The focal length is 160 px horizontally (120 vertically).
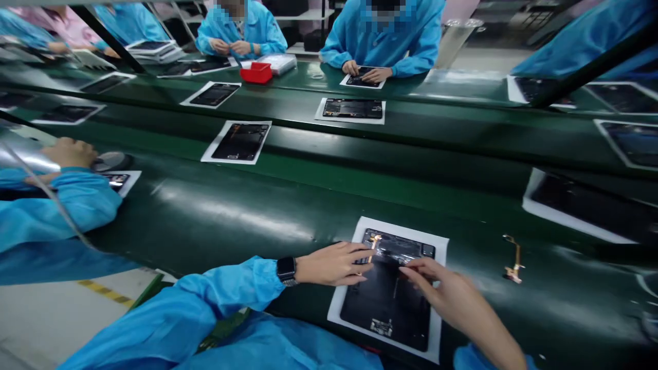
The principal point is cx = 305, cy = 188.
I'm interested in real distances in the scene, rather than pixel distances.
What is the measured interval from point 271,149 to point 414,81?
80.5 cm

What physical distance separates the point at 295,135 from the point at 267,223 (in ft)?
1.37

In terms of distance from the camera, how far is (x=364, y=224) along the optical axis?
39.6 centimetres

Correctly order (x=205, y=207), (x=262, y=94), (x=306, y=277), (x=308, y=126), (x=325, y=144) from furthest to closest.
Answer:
(x=262, y=94) → (x=308, y=126) → (x=325, y=144) → (x=205, y=207) → (x=306, y=277)

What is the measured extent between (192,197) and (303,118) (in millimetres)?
546

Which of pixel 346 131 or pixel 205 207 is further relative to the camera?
pixel 346 131

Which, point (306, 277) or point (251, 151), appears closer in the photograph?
point (306, 277)

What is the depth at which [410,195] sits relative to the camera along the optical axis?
1.486ft

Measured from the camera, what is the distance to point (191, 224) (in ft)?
1.44

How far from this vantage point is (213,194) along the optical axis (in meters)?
0.48

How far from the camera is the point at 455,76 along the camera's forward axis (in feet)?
2.35

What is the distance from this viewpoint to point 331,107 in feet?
2.15

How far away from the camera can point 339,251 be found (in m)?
0.32

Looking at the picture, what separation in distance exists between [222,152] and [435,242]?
0.71 meters

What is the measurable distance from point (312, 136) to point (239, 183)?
1.108 ft

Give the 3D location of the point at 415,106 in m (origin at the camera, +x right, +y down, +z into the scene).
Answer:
(0.432, -0.426, 0.626)

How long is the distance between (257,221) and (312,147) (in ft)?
1.19

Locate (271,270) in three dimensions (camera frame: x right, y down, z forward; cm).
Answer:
(-6.6, 21.2, 30.9)

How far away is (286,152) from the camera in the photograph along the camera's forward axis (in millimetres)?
544

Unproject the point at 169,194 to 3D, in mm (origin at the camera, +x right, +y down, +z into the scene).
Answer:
(-418, 26, 489)

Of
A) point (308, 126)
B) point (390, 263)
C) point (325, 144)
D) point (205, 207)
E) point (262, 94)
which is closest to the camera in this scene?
point (390, 263)

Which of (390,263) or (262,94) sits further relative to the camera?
(262,94)

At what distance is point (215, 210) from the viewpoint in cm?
45.6
